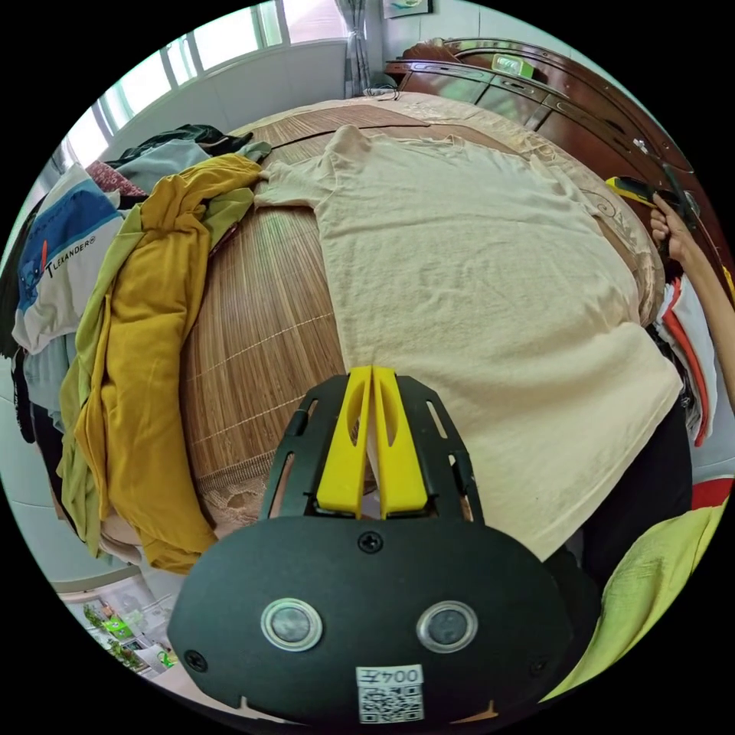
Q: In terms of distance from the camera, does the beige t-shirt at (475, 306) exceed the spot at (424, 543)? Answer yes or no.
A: yes
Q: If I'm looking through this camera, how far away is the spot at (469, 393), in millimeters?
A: 217
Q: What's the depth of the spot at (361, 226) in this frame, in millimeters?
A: 297
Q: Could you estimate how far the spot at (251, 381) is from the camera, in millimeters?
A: 234
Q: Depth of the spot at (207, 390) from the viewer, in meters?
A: 0.234
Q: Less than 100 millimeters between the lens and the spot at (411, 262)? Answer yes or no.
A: no
